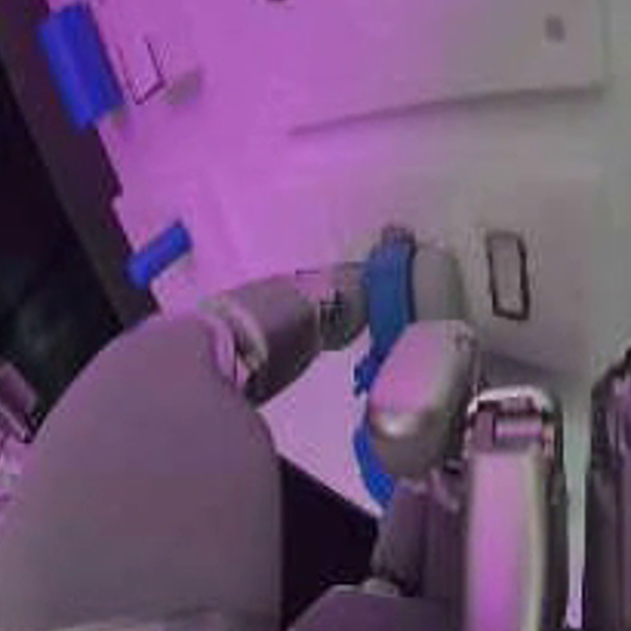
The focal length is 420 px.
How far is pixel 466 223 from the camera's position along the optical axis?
0.376ft

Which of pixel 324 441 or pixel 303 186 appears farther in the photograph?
pixel 324 441

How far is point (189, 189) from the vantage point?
0.22 m

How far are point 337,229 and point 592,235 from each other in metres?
0.09

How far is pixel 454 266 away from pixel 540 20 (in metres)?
0.06

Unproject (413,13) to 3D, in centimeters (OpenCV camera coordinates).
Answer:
(2.3, -6.0, 9.3)

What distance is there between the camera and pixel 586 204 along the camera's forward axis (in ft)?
0.29

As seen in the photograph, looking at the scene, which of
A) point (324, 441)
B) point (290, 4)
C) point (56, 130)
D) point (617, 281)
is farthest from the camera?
point (56, 130)

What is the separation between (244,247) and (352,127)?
0.09m

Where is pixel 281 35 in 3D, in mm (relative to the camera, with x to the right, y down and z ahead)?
(-12, -73, 126)

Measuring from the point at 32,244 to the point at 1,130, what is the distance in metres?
0.15

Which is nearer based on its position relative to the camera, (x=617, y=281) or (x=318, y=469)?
(x=617, y=281)

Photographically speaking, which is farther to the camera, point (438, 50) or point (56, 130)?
point (56, 130)

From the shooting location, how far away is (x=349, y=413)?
23.0 cm

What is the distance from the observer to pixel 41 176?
1.754 ft

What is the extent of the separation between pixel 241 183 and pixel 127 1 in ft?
0.28

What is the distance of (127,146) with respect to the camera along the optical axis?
10.26 inches

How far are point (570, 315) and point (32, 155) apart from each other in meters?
0.66

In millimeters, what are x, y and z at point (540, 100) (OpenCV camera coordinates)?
(52, -42, 86)

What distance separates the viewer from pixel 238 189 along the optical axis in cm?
19.0

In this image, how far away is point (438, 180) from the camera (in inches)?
4.55

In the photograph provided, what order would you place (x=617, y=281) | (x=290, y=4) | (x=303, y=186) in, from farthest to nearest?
(x=303, y=186)
(x=290, y=4)
(x=617, y=281)

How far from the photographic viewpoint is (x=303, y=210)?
0.542 ft
